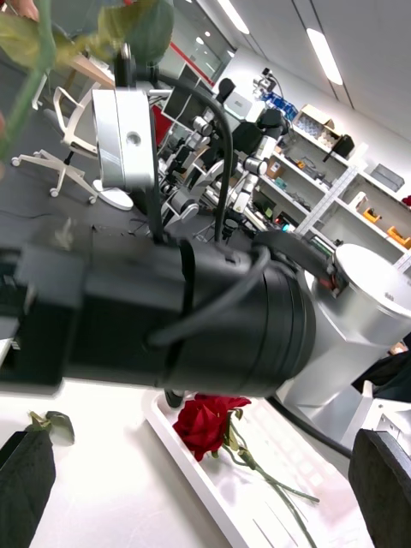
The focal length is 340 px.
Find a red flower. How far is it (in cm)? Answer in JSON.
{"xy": [201, 425], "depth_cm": 49.2}
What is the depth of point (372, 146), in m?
5.210
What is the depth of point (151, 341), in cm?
14.7
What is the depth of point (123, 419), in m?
0.507
